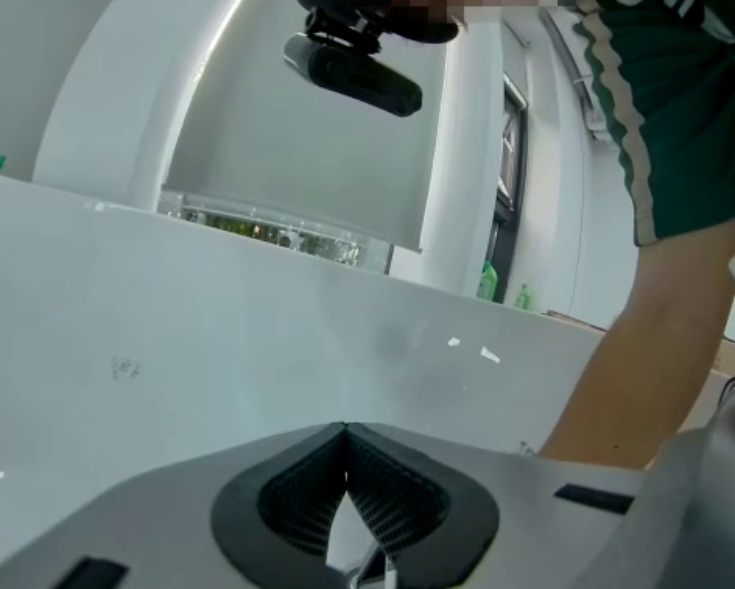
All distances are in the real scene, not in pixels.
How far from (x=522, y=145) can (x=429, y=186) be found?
3.294 feet

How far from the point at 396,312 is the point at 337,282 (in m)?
0.10

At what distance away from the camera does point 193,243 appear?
0.772 feet

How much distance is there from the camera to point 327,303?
33.0 cm

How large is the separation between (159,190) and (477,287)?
84.7cm

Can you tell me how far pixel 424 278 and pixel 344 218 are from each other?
0.33 meters

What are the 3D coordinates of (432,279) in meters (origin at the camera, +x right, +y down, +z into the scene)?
(0.205, -0.048, 0.742)

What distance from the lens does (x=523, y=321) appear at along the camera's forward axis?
0.32 meters

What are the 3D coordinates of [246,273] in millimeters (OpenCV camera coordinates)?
(-151, -28, 273)

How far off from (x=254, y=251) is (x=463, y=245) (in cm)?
58.3

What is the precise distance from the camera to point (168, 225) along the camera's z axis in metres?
0.22

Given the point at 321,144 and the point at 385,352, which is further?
the point at 321,144

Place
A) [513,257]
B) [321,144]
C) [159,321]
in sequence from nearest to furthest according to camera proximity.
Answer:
1. [159,321]
2. [321,144]
3. [513,257]

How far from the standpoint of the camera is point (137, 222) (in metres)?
0.20

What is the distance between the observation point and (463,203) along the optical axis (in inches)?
26.44

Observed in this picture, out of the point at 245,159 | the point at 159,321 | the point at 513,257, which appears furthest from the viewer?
the point at 513,257

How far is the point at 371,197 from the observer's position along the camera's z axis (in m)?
0.64

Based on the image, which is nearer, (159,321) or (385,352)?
(159,321)

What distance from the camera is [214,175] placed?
42.4cm

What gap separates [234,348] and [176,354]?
0.08 metres

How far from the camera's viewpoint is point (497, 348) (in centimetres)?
32.6

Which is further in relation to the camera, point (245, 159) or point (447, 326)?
point (245, 159)

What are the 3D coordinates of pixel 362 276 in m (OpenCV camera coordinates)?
(-0.008, -0.027, 0.346)
